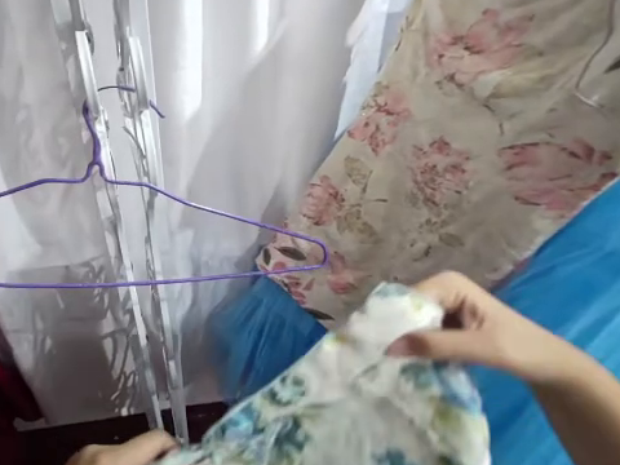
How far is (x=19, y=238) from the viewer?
2.129 feet

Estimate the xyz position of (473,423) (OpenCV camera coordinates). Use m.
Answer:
(0.088, 0.147, 0.345)

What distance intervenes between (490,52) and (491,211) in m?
0.22

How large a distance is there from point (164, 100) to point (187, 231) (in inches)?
13.76

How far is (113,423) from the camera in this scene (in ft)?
4.51

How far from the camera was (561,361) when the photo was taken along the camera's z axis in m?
0.34

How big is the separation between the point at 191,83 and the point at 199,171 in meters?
0.20

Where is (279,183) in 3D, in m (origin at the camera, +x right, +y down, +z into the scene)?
(-0.056, -0.119, 0.792)

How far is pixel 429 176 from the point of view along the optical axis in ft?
1.90

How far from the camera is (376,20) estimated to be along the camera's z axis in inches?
23.47

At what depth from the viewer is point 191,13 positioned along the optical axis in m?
0.44

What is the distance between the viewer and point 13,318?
27.93 inches

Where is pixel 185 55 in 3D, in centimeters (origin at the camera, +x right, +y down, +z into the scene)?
(-15.4, -30.9, 47.6)

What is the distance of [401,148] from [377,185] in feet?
0.27

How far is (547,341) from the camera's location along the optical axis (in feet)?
1.12

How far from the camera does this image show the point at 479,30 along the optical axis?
470 millimetres
